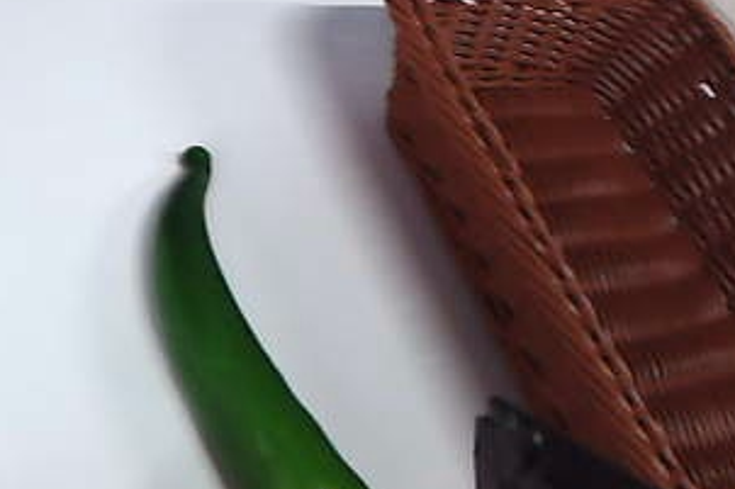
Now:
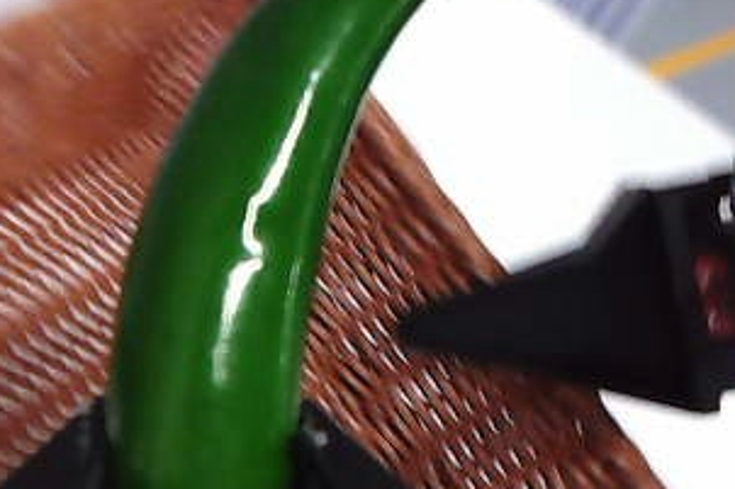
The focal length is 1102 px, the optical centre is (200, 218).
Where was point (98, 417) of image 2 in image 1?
on the gripper
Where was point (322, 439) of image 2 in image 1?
on the gripper
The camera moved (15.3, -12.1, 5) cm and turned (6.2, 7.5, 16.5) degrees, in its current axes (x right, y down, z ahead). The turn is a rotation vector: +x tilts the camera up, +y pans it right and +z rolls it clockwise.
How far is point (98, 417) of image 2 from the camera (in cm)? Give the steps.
In image 1: it moves with the camera, so can't triangulate
Depth by eye ≈ 12.4 cm
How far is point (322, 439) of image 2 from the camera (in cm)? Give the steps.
In image 1: it moves with the camera, so can't triangulate
Depth by eye ≈ 11.7 cm
